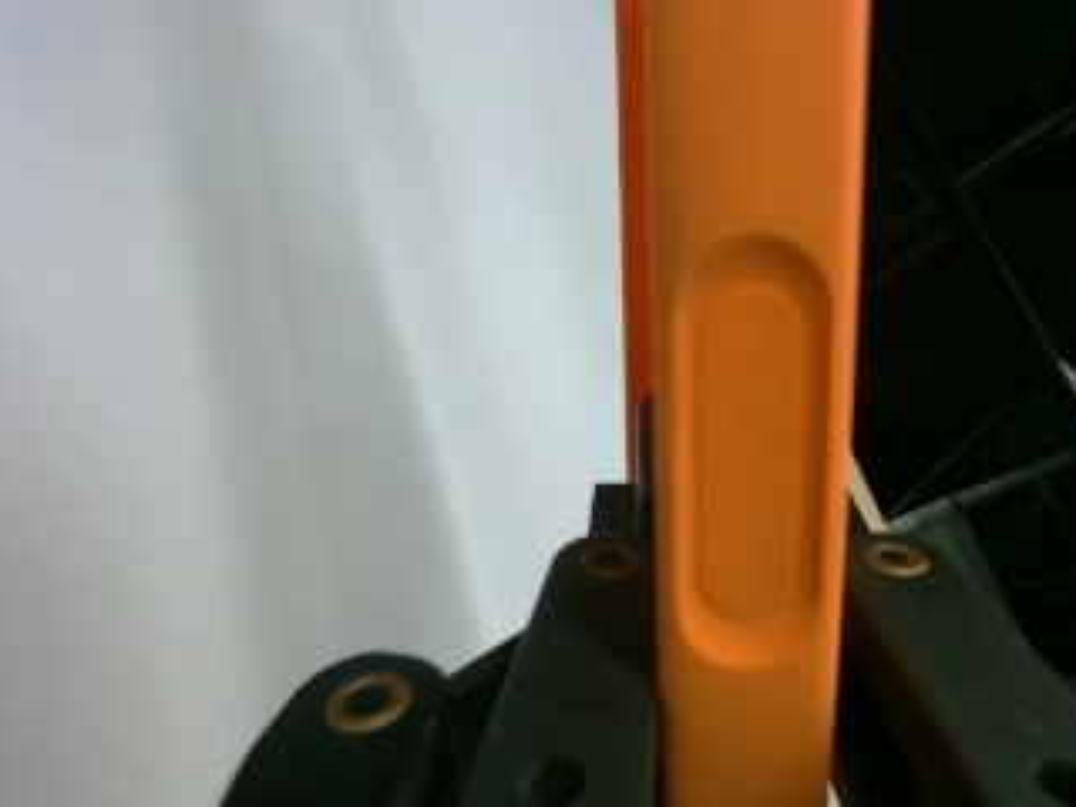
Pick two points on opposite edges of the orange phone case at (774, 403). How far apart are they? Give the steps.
Physical size: about 1.3 cm
Edges: (657, 403), (849, 403)
Size in the image = 849 - 657 = 192 px
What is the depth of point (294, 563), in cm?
17.2
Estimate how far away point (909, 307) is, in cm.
187.3
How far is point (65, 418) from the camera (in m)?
0.149
